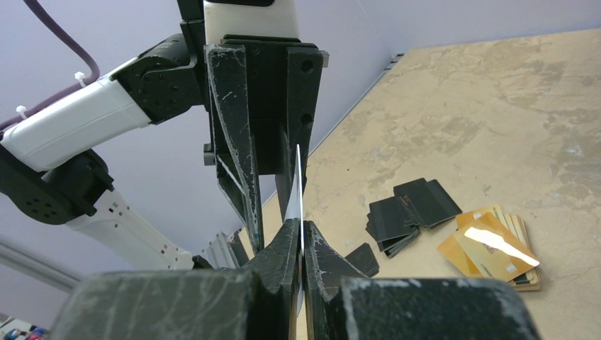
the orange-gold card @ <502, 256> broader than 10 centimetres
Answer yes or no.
no
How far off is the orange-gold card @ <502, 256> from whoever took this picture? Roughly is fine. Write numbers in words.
thirty-four centimetres
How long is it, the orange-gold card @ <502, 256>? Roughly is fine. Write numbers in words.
eight centimetres
